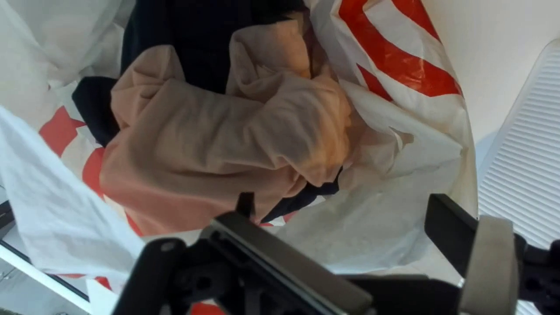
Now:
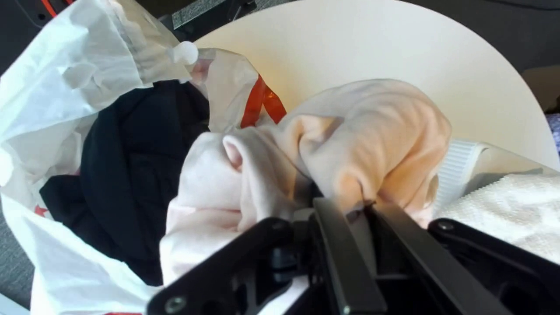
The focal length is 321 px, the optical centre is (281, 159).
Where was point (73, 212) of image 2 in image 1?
[112, 129]
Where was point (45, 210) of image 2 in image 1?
[82, 123]
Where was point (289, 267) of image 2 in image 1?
on the gripper
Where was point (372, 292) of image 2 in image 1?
on the gripper
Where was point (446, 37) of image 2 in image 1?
out of view
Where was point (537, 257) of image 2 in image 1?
on the gripper
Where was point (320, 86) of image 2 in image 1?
out of view
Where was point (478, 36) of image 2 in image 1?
out of view
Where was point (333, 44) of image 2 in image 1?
out of view
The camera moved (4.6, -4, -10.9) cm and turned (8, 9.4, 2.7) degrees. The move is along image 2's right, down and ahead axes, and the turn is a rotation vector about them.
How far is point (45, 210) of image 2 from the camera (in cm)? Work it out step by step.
In image 1: (82, 123)
Lens distortion: small
Corrected for the turn = (82, 123) rotated by (-8, -9.4, -2.7) degrees = (0, 178)
Parallax in x = 0 − 45 = -45 px
Pixels from centre = 0 − 281 = -281 px
Depth = (focal length × move right − pixels from centre × move ahead) / parallax = (321 × 4.6 − (-281) × (-10.9)) / (-45) = (1476.6 − 3062.9) / (-45) = -1586.3 / (-45) = 35.3 cm
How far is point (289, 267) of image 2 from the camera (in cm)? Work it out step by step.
In image 1: it moves with the camera, so can't triangulate
Depth by eye ≈ 12.0 cm
